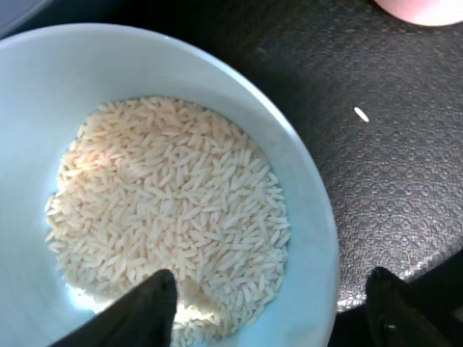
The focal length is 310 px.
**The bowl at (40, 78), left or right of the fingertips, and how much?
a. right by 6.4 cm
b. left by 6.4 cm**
b. left by 6.4 cm

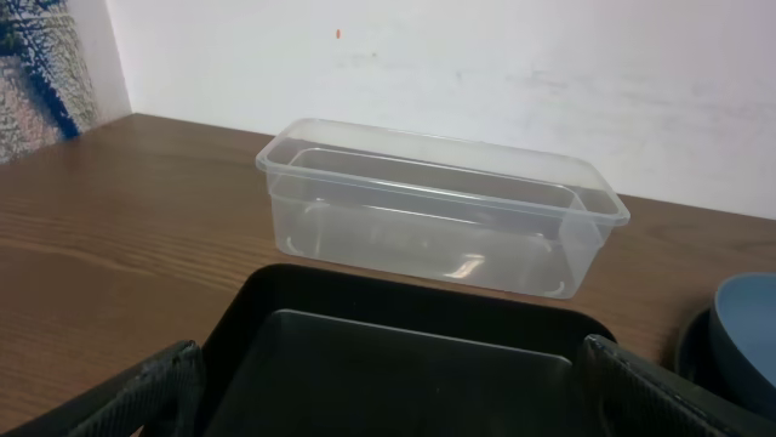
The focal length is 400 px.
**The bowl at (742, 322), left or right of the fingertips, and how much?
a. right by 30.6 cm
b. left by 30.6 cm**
a. right by 30.6 cm

